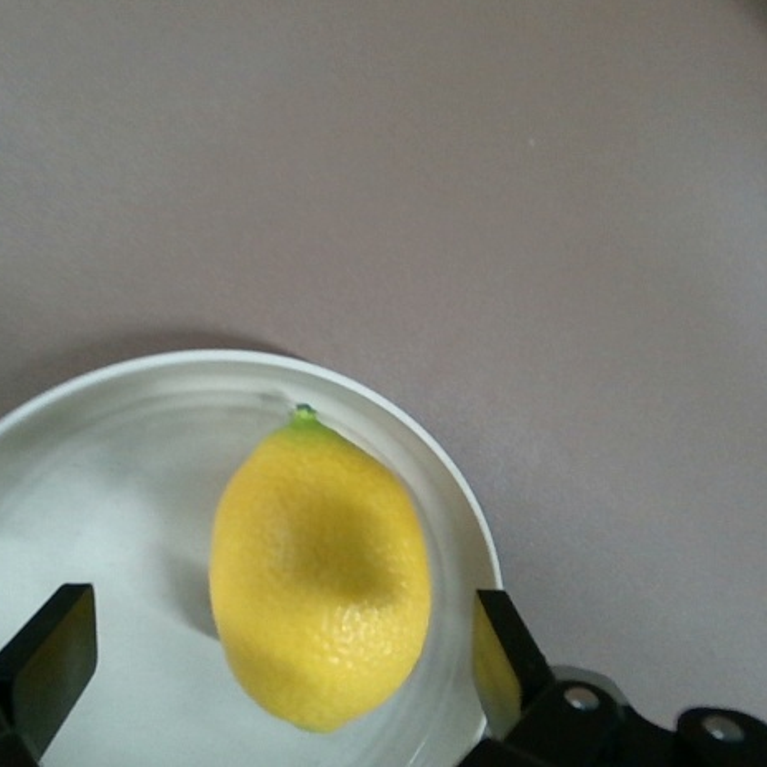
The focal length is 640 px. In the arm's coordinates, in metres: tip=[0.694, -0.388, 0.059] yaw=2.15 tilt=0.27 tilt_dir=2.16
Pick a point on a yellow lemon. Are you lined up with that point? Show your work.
Yellow lemon: pixel (321, 577)
Where the gripper would land: (285, 619)
Error right in the picture ≈ 0.008 m
Error up in the picture ≈ 0.013 m
Picture right, in the arm's axes = (cos(yaw), sin(yaw)) = (cos(2.15), sin(2.15)) = (-0.547, 0.837)
Picture up, in the arm's axes = (-sin(yaw), cos(yaw)) = (-0.837, -0.547)
Move = error right × picture right + error up × picture up = 0.008 × (-0.547, 0.837) + 0.013 × (-0.837, -0.547) = (-0.015, 0.000) m
New position = tip + move = (0.694, -0.388) + (-0.015, 0.000) = (0.679, -0.388) m
Length of the move = √((-0.015)² + 0.000²) = 0.015 m
Lined up (within 0.02 m)? 0.015 < 0.02, so yes
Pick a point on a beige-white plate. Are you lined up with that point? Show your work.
Beige-white plate: pixel (42, 471)
Where the gripper would land: (285, 619)
Error right in the picture ≈ -0.064 m
Error up in the picture ≈ 0.034 m
Picture right, in the arm's axes = (cos(yaw), sin(yaw)) = (cos(2.15), sin(2.15)) = (-0.547, 0.837)
Picture up, in the arm's axes = (-sin(yaw), cos(yaw)) = (-0.837, -0.547)
Move = error right × picture right + error up × picture up = -0.064 × (-0.547, 0.837) + 0.034 × (-0.837, -0.547) = (0.007, -0.072) m
New position = tip + move = (0.694, -0.388) + (0.007, -0.072) = (0.701, -0.460) m
Length of the move = √(0.007² + (-0.072)²) = 0.072 m
Lined up (within 0.02 m)? 0.072 ≥ 0.02, so no
